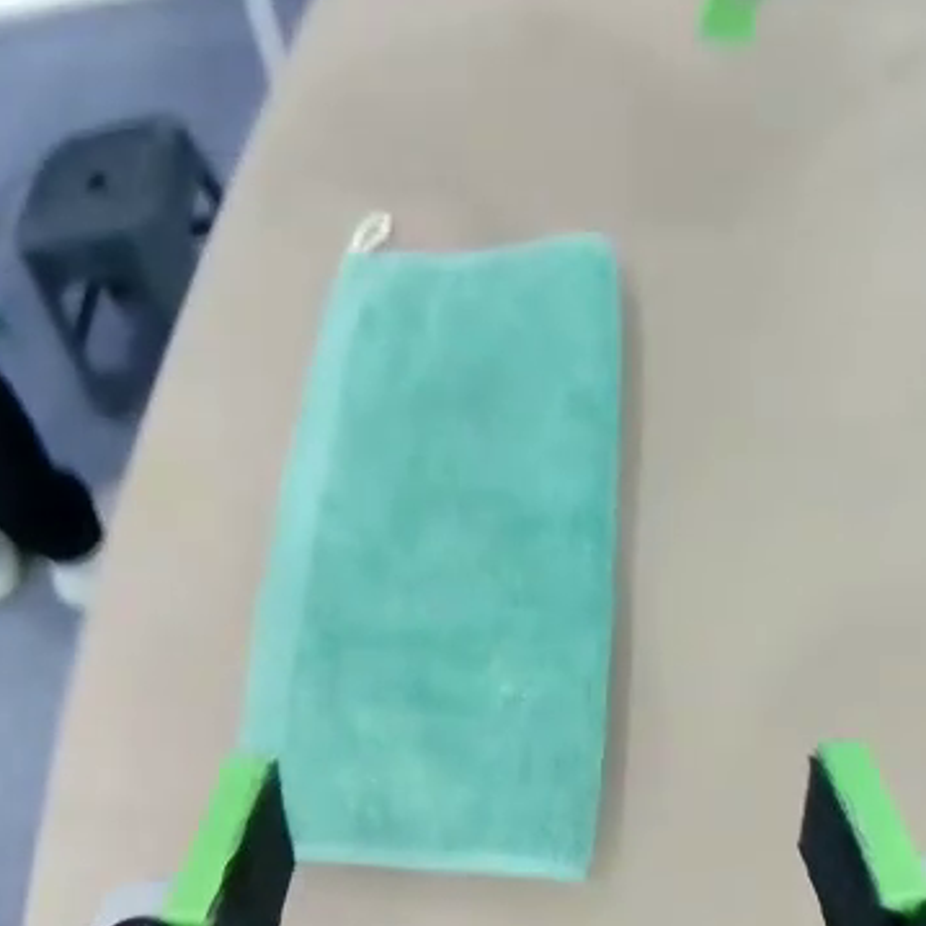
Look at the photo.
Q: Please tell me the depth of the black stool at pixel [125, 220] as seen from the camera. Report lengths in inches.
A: roughly 48.0 inches
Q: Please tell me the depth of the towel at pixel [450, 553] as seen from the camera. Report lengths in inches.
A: roughly 18.4 inches
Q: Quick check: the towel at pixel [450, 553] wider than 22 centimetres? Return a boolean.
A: false
